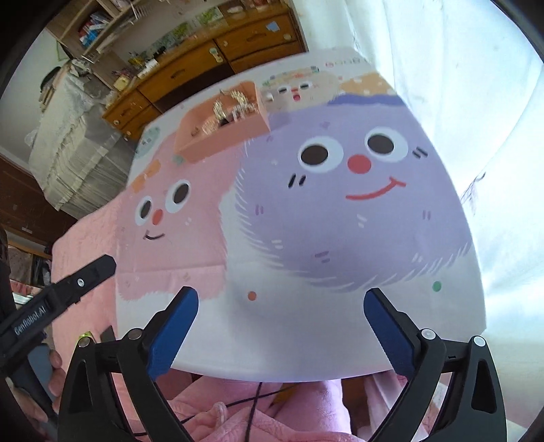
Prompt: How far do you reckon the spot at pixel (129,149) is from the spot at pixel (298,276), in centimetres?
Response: Roughly 152.9 cm in a straight line.

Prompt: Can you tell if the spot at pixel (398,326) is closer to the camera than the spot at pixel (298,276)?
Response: Yep

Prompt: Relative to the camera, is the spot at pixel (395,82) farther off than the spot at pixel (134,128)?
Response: Nope

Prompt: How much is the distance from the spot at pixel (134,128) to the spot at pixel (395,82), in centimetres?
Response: Around 137.3 cm, point to point.

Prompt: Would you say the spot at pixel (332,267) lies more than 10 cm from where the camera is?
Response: Yep

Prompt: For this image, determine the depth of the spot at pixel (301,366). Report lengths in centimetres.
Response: Close to 21.0 cm.

